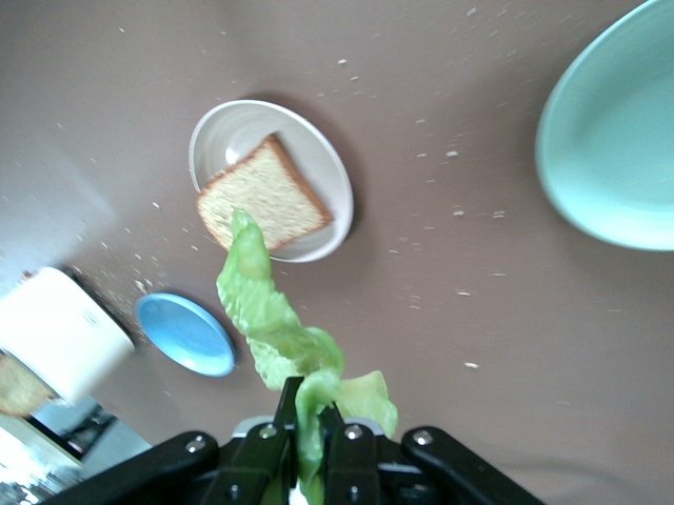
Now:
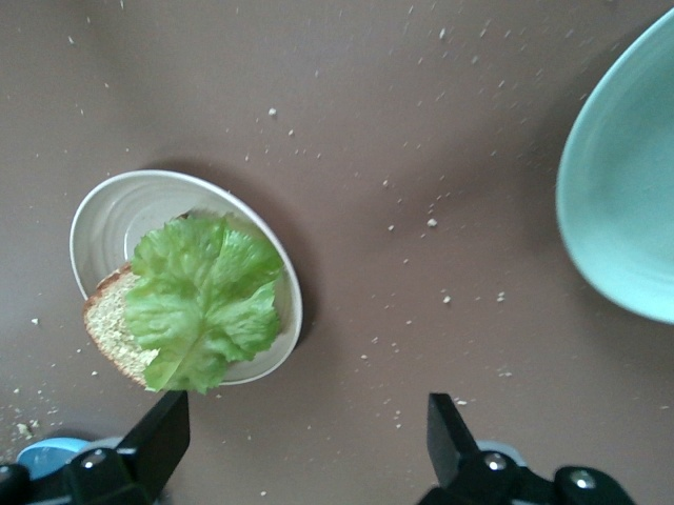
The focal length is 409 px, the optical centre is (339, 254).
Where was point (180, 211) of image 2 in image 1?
[269, 131]
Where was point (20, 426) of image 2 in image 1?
[138, 283]
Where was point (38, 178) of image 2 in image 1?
[167, 98]
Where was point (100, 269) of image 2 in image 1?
[208, 170]
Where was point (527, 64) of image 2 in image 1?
[532, 39]
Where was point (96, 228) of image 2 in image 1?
[208, 139]
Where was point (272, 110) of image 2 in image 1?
[342, 60]
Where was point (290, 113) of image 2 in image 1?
[355, 63]
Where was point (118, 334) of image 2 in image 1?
[220, 217]
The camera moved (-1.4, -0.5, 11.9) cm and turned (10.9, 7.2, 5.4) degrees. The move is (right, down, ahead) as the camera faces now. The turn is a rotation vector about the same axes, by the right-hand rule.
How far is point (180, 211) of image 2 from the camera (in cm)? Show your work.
Same point in image 1: (269, 131)
Lens distortion: small
With the camera's turn undone = (269, 131) rotated by (-10.9, -7.2, -5.4) degrees = (210, 219)
Shift in x = 210 − 180 = 30 px
Pixels from centre = 210 − 339 = -129 px
Depth = (focal length × move right − pixels from centre × move ahead) / shift = (409 × (-1.4) − (-129) × 11.9) / 30 = (-572.6 − (-1535.1)) / 30 = 962.5 / 30 = 32.1 cm
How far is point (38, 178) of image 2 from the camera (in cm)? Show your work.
Same point in image 1: (167, 98)
Lens distortion: small
With the camera's turn undone = (167, 98) rotated by (-10.9, -7.2, -5.4) degrees = (103, 194)
Shift in x = 103 − 38 = 65 px
Pixels from centre = 103 − 339 = -236 px
Depth = (focal length × move right − pixels from centre × move ahead) / shift = (409 × (-1.4) − (-236) × 11.9) / 65 = (-572.6 − (-2808.4)) / 65 = 2235.8 / 65 = 34.4 cm
